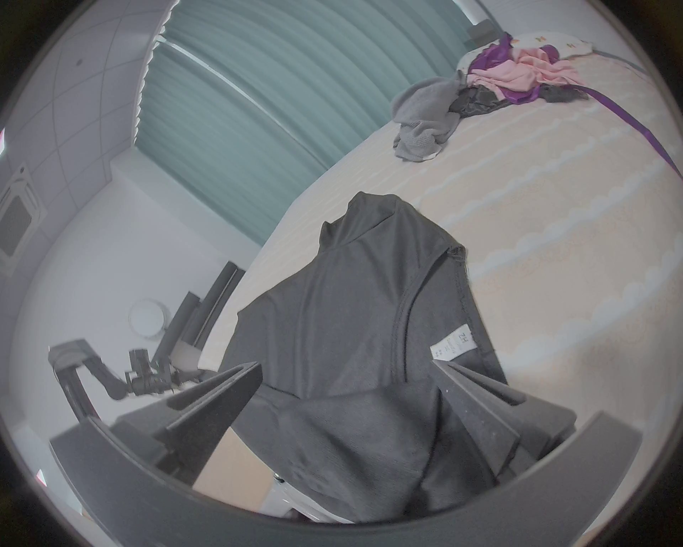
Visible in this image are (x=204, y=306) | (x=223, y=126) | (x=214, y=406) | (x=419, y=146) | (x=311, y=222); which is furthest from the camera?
(x=204, y=306)

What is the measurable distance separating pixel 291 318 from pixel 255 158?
6.496 ft

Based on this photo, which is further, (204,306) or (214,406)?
(204,306)

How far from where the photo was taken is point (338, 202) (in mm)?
512

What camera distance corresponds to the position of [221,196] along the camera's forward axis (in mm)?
2027

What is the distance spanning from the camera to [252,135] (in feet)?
4.640

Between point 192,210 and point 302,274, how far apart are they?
105.23 inches

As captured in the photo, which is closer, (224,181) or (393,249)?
(393,249)

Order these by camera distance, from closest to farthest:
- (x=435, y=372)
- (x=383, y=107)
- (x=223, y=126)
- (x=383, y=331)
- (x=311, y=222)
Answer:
(x=435, y=372), (x=383, y=331), (x=311, y=222), (x=383, y=107), (x=223, y=126)

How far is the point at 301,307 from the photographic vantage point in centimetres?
29.6

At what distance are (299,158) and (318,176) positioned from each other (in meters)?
0.257

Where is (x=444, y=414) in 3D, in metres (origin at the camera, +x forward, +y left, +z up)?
(0.088, -0.064, -0.088)

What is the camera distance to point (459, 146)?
0.818 ft

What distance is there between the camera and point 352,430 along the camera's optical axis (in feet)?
0.390

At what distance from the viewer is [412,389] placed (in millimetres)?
113

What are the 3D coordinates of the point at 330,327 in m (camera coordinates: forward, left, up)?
(0.220, 0.013, -0.066)

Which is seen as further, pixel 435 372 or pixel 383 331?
pixel 383 331

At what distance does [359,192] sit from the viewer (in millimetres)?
394

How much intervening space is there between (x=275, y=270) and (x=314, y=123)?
1.455 m

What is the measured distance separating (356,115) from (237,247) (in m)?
2.227

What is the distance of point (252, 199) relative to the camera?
2.023 metres

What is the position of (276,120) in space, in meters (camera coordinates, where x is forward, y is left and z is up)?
(1.285, 0.567, 1.343)

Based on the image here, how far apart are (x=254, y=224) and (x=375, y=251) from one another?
8.443 feet
